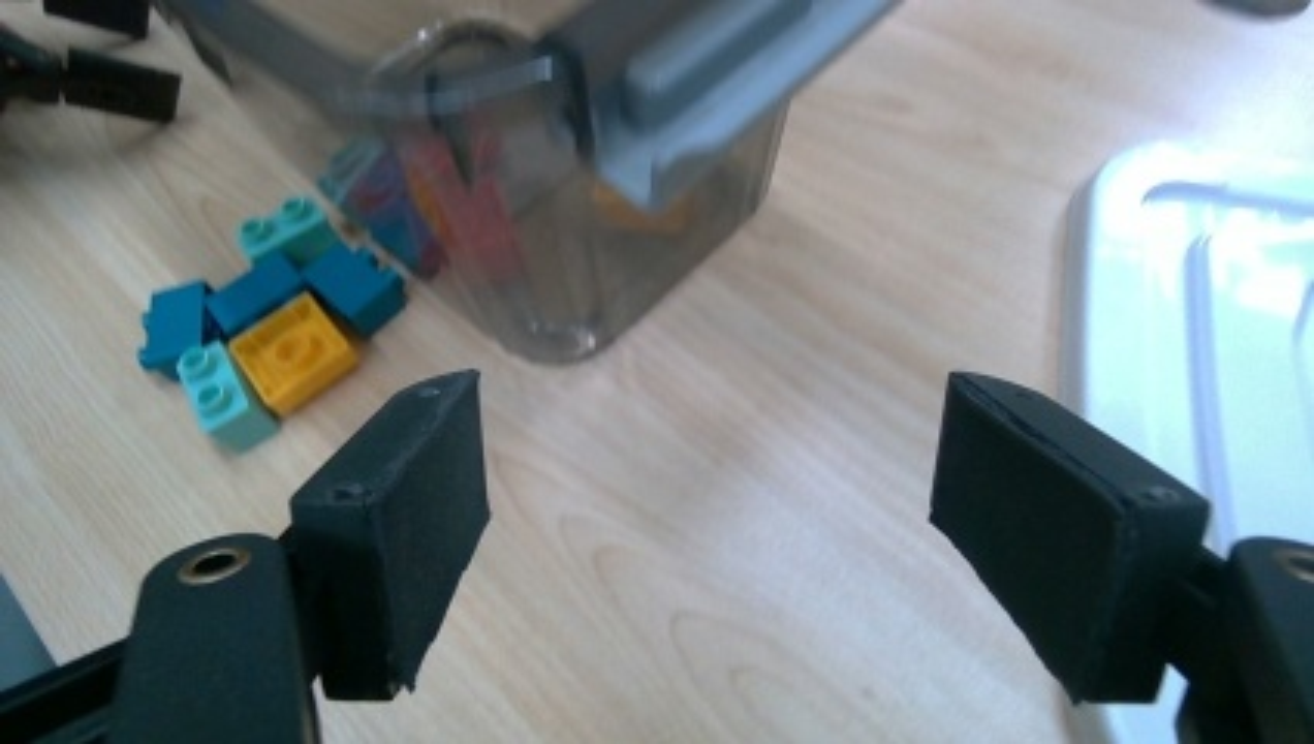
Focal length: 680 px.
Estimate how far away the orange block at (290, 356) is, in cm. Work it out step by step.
Physical size ≈ 3.1 cm
Edges: (253, 381), (333, 328)
Apparent size = √((333 - 253)² + (381 - 328)²) = 96 px
Distance from the camera = focal length · physical size / apparent size = 680 · 3.1 / 96 = 22.0 cm
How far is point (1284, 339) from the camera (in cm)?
21.3
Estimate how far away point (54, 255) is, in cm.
27.6
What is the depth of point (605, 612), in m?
0.193
